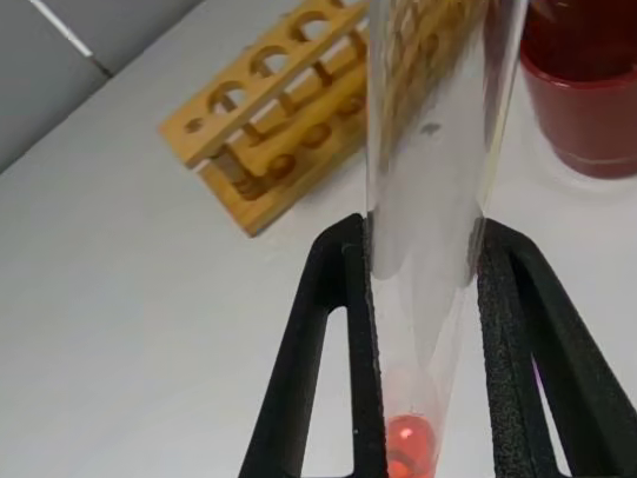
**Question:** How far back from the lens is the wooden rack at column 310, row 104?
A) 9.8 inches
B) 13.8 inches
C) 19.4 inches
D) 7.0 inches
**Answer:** C) 19.4 inches

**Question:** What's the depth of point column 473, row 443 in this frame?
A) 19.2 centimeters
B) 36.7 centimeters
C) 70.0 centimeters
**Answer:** B) 36.7 centimeters

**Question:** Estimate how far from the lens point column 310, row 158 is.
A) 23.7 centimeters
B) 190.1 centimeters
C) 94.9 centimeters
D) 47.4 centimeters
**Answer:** D) 47.4 centimeters

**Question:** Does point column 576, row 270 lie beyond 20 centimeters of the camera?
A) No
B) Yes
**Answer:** B) Yes

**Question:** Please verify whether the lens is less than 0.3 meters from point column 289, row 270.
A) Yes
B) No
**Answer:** B) No

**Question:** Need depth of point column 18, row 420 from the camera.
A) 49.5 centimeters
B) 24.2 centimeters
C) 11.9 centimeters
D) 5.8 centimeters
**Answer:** A) 49.5 centimeters

